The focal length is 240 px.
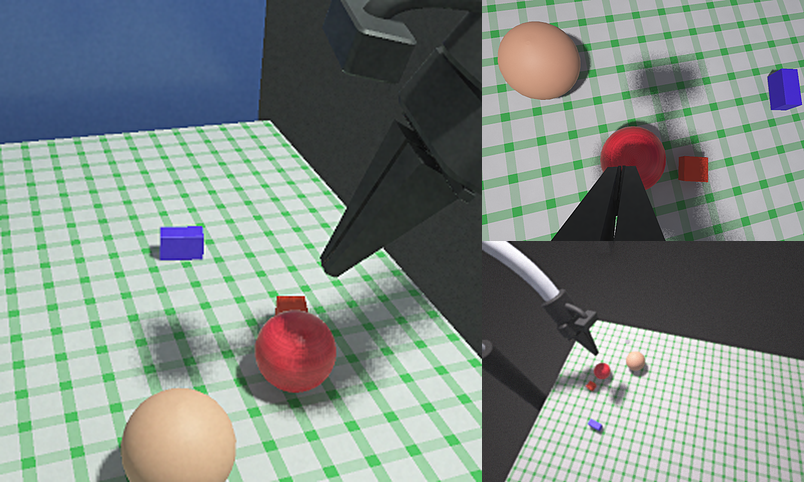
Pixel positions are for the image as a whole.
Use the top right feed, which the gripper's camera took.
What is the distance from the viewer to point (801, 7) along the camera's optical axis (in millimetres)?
296

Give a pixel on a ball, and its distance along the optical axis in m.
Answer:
[635, 153], 0.183 m

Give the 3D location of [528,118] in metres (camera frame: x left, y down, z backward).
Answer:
(0.111, -0.002, -0.235)

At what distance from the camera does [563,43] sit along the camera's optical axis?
19.5 cm

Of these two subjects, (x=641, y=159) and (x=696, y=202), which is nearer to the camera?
(x=641, y=159)

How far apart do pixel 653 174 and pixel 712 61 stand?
0.150 metres

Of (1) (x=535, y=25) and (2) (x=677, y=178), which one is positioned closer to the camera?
(1) (x=535, y=25)

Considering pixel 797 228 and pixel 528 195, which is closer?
pixel 528 195

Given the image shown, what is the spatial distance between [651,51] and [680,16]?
5.7cm

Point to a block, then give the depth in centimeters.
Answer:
(693,168), 22.0 centimeters

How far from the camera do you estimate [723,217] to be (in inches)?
9.32

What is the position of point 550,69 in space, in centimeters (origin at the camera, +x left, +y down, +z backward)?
(7.2, -4.0, -18.7)

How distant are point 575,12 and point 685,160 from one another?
0.195 metres

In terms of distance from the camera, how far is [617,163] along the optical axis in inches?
7.24

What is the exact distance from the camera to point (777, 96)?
9.93 inches

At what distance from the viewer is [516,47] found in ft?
0.591

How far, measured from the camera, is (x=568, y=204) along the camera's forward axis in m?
0.224

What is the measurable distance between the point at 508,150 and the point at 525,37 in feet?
0.357

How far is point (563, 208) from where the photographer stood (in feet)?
0.732
